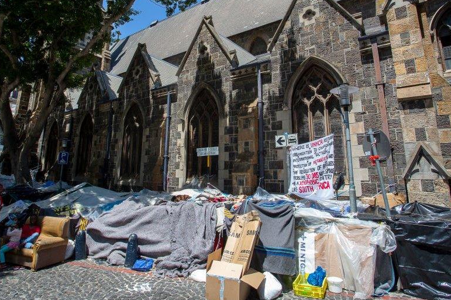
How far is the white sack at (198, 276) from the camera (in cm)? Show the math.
Opposite edges: (188, 276), (206, 276)
Real size ≈ 37.2 cm
Size in the image = 206 − 188 = 18 px
Focal length ≈ 270 px
Distance from the camera = focal length × real size / size in the image = 270 × 37.2 / 18 = 558.0 cm
